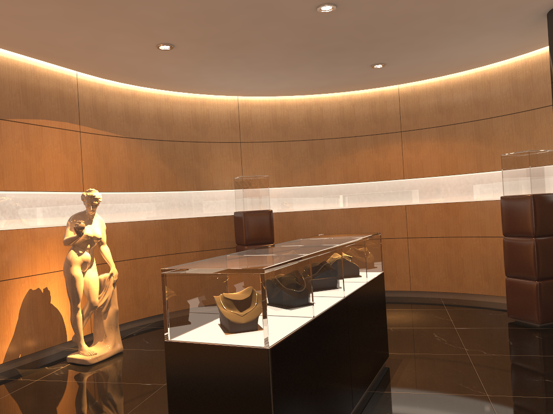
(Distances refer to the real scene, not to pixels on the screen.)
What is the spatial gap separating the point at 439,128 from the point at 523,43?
1726 mm

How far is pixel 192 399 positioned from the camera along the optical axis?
241cm

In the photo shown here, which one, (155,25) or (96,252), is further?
(96,252)

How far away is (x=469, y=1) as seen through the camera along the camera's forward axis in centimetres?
441

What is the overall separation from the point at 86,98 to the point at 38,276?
7.46 feet

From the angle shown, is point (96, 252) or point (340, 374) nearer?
point (340, 374)

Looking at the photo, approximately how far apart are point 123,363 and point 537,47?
6.08 metres

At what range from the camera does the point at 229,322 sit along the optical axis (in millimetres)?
2318

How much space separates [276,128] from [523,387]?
5222 mm

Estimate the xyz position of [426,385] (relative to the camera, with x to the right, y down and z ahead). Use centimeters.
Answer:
(122, 145, 387)

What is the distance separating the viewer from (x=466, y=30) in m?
5.17

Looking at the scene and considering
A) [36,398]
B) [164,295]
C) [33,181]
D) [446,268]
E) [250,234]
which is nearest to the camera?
[164,295]

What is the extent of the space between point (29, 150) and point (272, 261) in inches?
155

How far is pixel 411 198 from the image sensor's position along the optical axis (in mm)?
7435

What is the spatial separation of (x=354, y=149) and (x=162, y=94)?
3.09 metres

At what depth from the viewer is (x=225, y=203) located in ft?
24.6

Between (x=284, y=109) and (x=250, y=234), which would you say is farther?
(x=284, y=109)

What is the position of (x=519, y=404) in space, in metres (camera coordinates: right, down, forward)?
(1.74, 1.42, 3.42)

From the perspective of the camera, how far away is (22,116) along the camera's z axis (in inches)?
204

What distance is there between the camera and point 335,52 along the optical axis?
18.6 feet

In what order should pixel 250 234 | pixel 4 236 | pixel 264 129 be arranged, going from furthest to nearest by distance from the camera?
pixel 264 129
pixel 250 234
pixel 4 236

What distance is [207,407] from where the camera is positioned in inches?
93.5

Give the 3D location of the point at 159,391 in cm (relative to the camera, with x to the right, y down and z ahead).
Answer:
(-100, 158, 409)
